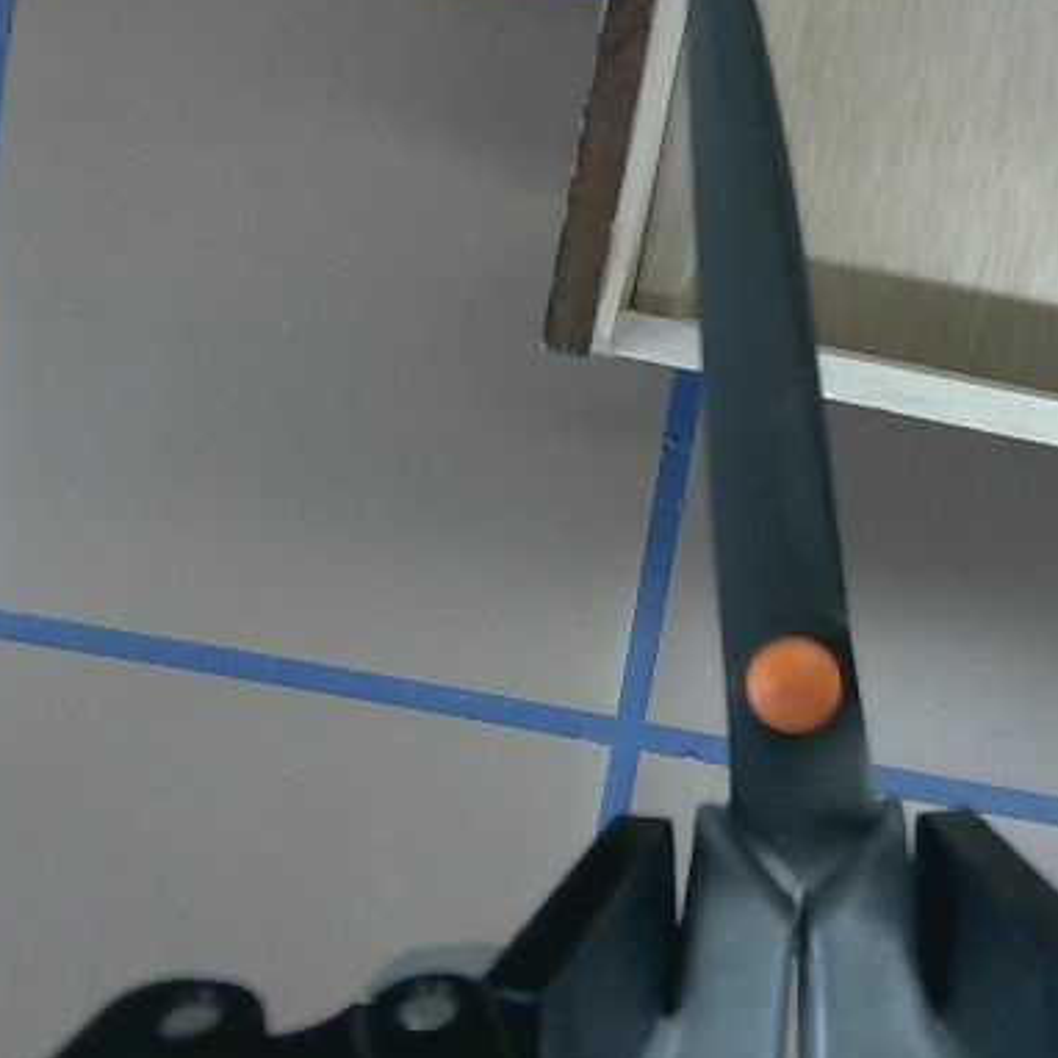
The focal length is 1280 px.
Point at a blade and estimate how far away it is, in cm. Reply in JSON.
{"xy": [801, 790], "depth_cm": 14.1}
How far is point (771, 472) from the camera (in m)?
0.149
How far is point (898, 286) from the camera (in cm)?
29.7
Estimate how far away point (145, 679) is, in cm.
43.1
